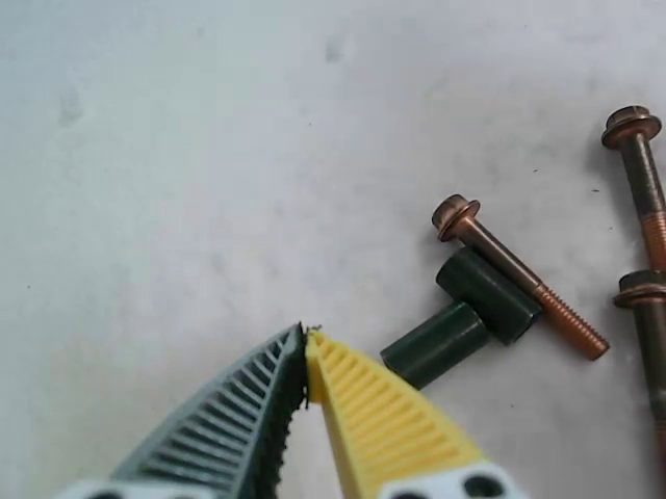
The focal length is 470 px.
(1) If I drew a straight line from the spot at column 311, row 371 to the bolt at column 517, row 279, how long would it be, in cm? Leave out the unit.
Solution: 9.7
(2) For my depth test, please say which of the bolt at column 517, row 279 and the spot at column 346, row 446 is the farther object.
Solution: bolt at column 517, row 279
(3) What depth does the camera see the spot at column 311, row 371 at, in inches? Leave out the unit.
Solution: 4.7
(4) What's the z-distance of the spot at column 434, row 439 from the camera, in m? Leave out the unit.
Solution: 0.089
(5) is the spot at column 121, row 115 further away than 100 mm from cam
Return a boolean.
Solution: True
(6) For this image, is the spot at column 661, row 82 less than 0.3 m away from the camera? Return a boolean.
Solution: True
